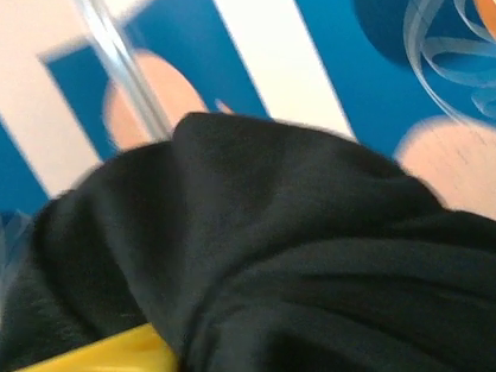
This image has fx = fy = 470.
Input: How much must you move, and which ways, to put your fingers on the black cloth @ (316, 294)? [cm] Number only. Positive means left and down and forward.
Output: -1.3, -2.4, -1.3
